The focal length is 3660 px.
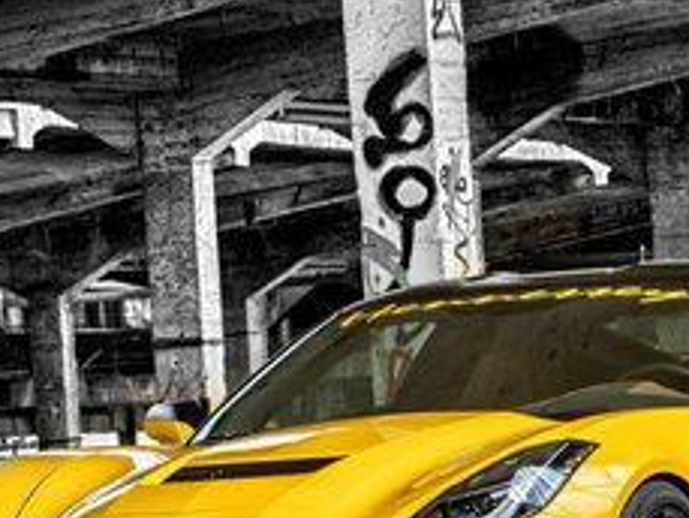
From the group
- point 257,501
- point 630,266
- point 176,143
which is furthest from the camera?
point 176,143

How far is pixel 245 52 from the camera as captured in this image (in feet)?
148

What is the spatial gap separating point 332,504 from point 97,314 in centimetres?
6694

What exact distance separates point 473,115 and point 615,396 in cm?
3895

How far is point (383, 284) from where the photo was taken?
667 inches

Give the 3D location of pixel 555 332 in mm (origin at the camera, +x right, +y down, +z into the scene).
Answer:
(586, 205, 10178)

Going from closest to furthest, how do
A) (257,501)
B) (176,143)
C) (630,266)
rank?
(257,501)
(630,266)
(176,143)

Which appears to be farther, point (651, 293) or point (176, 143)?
point (176, 143)

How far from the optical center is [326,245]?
212 feet

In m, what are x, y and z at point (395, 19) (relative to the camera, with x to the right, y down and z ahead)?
(0.23, -1.09, 16.71)

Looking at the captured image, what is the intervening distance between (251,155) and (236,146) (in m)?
5.94

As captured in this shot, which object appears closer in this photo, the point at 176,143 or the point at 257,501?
the point at 257,501

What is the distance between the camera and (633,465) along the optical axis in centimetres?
892

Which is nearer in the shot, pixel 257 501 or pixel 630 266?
pixel 257 501

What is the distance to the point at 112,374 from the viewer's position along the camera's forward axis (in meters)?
73.4

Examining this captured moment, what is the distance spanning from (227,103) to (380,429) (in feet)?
119

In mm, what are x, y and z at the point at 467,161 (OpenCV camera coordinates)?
(578, -458, 17158)

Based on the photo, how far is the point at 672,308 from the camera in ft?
33.5

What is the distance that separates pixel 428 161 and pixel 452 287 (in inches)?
241

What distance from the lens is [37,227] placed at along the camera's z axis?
62100 millimetres

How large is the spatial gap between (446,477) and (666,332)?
143cm

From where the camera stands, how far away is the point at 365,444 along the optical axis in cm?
919

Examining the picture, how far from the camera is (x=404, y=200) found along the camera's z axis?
55.1 ft
